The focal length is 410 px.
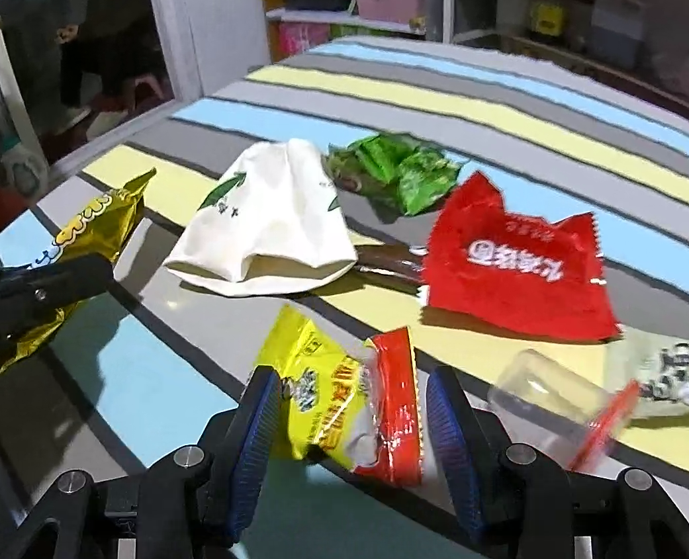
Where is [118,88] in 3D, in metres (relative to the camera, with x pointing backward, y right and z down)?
(-1.606, -1.109, -0.926)

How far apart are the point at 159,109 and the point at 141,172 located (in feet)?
4.225

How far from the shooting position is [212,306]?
179 millimetres

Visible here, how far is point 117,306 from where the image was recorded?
18.3 centimetres

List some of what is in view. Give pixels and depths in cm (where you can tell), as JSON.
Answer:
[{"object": "white paper bag", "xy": [268, 223], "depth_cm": 18.8}, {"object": "doorway", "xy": [109, 24], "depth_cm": 136.6}, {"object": "clear cup", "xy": [559, 395]}, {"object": "red wrapper", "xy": [513, 262], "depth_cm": 17.6}, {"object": "striped table", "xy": [586, 130], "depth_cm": 28.1}, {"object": "pale green packet", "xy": [685, 368], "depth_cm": 12.0}]

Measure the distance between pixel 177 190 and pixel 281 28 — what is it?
4.402 feet

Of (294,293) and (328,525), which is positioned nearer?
(328,525)

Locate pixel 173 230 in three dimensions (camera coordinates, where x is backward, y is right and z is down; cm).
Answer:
(-22.2, -10.0, -2.8)

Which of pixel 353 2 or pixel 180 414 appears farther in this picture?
pixel 353 2

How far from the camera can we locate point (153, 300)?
0.604 feet

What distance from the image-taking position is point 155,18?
43.44 inches

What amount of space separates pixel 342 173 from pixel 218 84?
1.335 m

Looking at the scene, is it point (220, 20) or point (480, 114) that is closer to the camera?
point (480, 114)

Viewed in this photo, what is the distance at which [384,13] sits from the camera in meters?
0.943

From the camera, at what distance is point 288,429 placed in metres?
0.117

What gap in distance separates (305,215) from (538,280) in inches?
4.35

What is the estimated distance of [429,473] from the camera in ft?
0.404

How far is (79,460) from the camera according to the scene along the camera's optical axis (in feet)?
0.415
